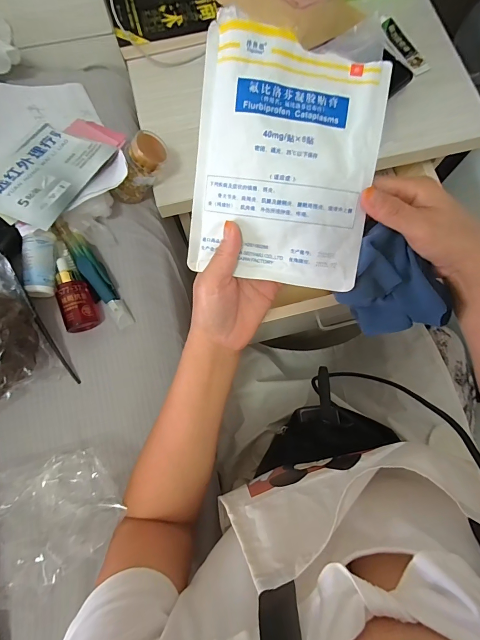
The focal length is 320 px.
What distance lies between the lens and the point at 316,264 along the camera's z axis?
0.906 feet

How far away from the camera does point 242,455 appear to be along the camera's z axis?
49.3 cm

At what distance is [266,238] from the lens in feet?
0.912

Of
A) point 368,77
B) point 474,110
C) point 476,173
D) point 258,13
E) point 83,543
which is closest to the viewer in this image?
point 368,77

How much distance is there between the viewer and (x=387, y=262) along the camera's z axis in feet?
0.916

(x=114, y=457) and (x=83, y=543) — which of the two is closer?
(x=83, y=543)

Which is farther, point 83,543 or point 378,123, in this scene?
point 83,543

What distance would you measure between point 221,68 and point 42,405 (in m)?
0.369

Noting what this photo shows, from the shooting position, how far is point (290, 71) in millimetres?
245

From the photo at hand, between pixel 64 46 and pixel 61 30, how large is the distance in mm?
18

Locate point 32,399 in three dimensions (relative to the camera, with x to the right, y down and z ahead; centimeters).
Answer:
(-22.9, 8.8, 35.4)

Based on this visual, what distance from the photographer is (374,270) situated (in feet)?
0.922

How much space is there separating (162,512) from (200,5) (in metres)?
0.670

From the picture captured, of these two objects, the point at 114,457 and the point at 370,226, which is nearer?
the point at 370,226

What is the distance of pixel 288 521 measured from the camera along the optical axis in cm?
24.6

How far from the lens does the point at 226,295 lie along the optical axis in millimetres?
276

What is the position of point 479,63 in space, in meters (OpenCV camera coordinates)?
(0.431, -0.463, 0.581)

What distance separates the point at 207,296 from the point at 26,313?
216 mm

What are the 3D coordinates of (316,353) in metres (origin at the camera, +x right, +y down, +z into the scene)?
(0.159, 0.069, 0.667)

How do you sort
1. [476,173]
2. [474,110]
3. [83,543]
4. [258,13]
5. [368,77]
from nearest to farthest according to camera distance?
[368,77], [83,543], [258,13], [474,110], [476,173]

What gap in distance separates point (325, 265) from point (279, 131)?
111mm

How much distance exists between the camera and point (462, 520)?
217 mm

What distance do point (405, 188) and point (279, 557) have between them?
29.7 cm
